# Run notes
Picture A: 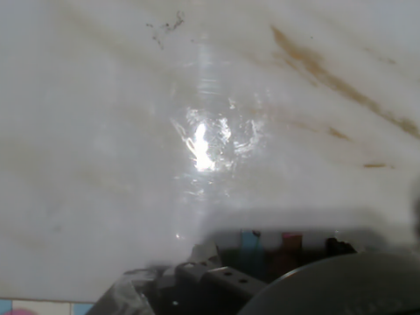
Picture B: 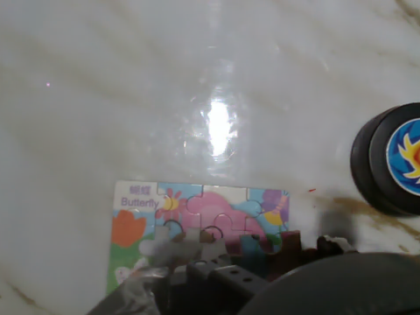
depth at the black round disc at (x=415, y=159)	25.3cm.
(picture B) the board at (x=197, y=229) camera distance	27.1cm.
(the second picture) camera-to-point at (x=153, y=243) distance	26.9cm.
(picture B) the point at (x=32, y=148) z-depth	27.2cm.
